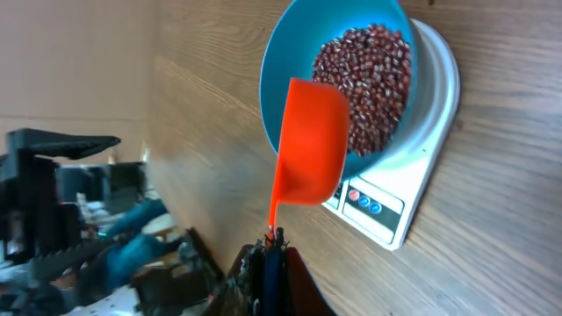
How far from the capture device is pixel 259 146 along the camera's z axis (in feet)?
1.583

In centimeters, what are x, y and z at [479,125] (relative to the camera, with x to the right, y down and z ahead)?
(17.1, -2.7, 23.9)

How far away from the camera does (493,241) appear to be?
236 mm

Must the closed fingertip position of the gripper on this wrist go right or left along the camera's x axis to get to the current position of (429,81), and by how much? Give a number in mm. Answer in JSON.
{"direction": "right", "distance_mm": 120}

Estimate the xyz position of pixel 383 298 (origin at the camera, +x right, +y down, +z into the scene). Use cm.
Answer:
(11.8, 16.0, 31.9)

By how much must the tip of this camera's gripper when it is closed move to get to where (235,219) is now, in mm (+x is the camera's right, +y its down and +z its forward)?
(-84, 89, 464)

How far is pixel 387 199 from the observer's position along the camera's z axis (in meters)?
0.285

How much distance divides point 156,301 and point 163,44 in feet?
2.186

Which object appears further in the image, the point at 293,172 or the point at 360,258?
the point at 360,258

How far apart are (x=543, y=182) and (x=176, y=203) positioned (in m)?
0.768

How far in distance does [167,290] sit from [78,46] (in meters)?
0.663

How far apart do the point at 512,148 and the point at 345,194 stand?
0.159 m

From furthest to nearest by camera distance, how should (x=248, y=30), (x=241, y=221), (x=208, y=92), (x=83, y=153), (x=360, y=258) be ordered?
1. (x=208, y=92)
2. (x=241, y=221)
3. (x=248, y=30)
4. (x=360, y=258)
5. (x=83, y=153)

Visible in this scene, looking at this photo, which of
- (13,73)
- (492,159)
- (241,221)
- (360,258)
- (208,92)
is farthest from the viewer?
(13,73)

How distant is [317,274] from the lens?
0.396 m

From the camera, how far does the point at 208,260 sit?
24.98 inches

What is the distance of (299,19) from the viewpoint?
0.270 metres

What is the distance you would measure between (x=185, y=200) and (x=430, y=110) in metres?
0.655

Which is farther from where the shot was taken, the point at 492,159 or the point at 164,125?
the point at 164,125

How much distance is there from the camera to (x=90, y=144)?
0.277 meters

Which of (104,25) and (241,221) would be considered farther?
(104,25)

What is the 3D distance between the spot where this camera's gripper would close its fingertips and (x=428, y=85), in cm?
19.7

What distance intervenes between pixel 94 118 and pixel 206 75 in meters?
0.466

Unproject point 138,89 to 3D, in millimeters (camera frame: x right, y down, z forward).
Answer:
(-444, -211, 896)

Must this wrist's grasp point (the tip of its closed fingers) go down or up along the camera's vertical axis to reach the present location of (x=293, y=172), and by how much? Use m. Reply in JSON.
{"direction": "up", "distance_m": 0.028}

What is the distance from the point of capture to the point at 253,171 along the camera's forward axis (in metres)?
0.501

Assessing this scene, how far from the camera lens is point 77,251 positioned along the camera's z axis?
0.255 m
